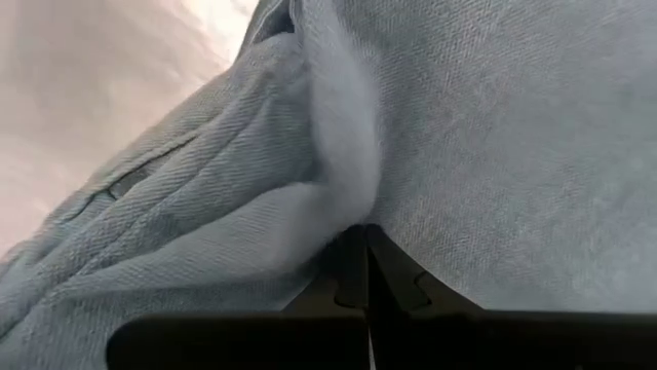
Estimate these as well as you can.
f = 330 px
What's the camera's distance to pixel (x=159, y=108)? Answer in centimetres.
~16 centimetres.
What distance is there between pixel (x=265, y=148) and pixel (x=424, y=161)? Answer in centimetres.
~5 centimetres.
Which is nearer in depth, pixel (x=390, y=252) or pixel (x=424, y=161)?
Pixel (x=390, y=252).
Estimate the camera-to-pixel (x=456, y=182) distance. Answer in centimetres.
~12 centimetres.
